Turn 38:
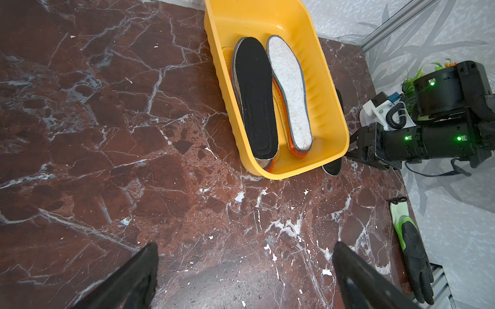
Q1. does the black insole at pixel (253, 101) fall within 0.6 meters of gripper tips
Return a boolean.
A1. True

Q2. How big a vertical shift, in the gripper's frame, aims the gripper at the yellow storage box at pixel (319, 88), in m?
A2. 0.033 meters up.

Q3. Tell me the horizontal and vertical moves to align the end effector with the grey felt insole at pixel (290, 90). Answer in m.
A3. 0.096 meters to the right; 0.032 meters up.

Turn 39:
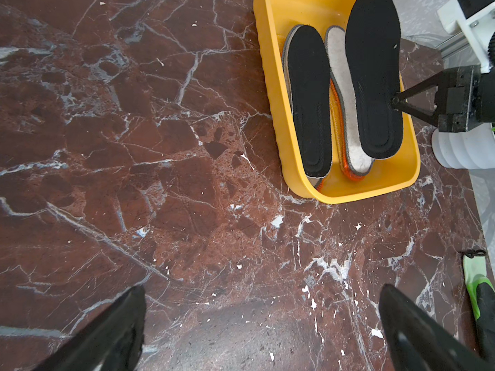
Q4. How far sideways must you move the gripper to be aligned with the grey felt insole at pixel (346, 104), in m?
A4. 0.142 meters to the right.

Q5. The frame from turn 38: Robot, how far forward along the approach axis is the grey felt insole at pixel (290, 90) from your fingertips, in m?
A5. 0.330 meters.

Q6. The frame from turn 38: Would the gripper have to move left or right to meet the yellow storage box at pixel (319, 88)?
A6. Right.

